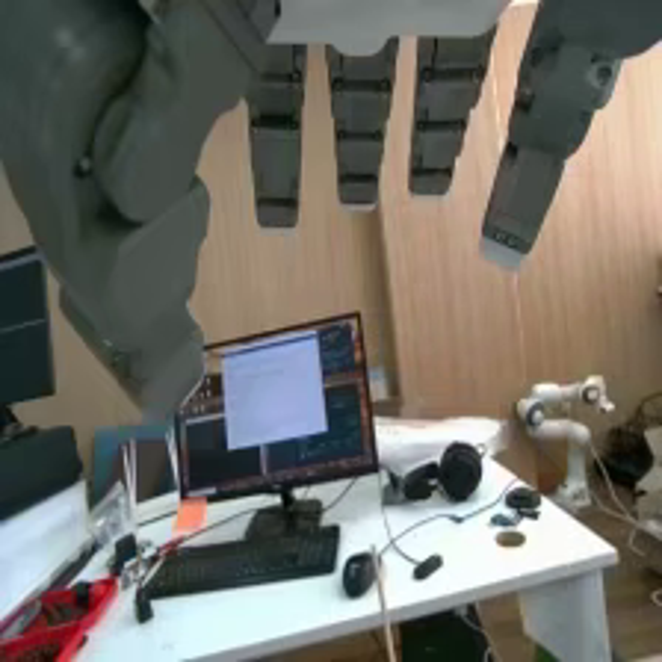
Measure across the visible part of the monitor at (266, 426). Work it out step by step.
Physical size: about 54.2 cm
Edges: (175, 436), (372, 415)
Size in pixels = sqrt((372 - 175)^2 + (436 - 415)^2) = 198 px
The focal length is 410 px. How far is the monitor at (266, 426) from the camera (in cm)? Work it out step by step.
Depth = focal length * physical size / size in pixels = 410 * 54.2 / 198 = 112.2 cm
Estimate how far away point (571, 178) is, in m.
2.79
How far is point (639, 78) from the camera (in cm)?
283.3
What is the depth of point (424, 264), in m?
2.67
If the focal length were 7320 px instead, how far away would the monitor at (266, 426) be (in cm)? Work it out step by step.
Depth = focal length * physical size / size in pixels = 7320 * 54.2 / 198 = 2003.8 cm
